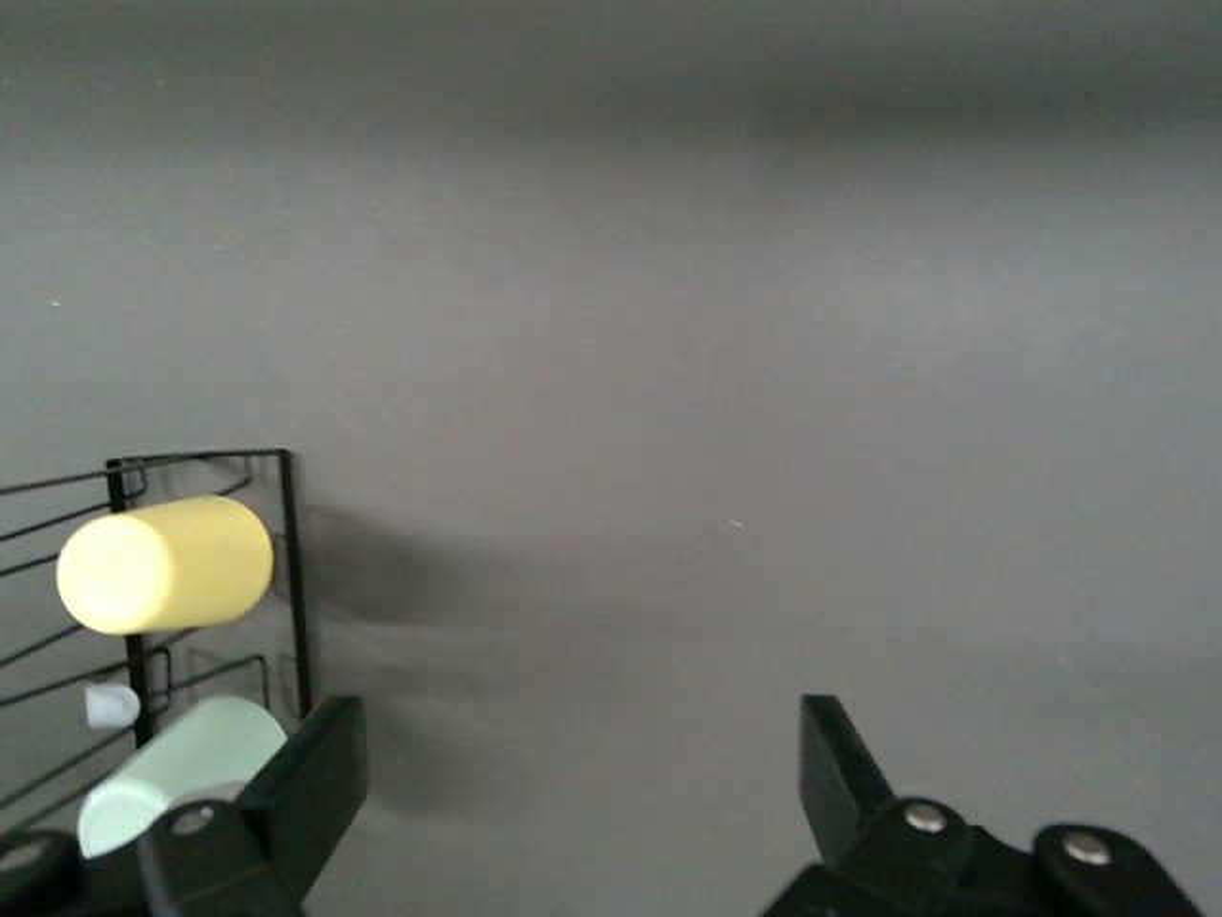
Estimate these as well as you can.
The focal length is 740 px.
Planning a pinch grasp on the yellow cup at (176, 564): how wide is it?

About 6.6 cm, judging by the image.

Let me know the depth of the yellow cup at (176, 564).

Depth: 37.7 cm.

